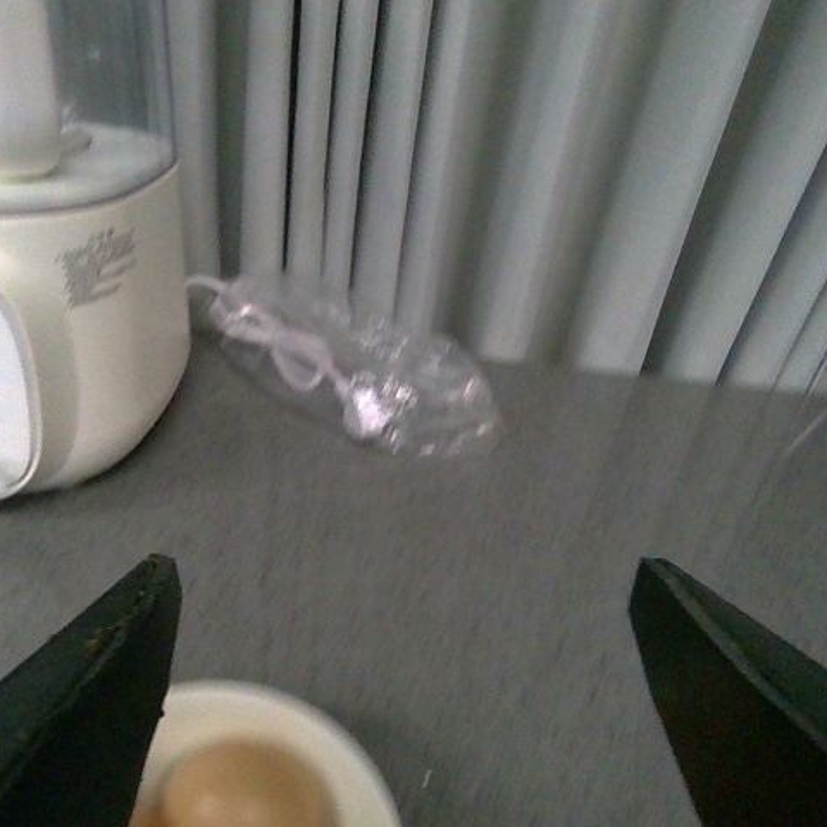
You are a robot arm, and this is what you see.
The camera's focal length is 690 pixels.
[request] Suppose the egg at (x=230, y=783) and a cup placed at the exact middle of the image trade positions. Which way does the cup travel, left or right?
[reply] Left.
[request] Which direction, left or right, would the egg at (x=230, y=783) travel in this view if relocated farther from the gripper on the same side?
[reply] Left.
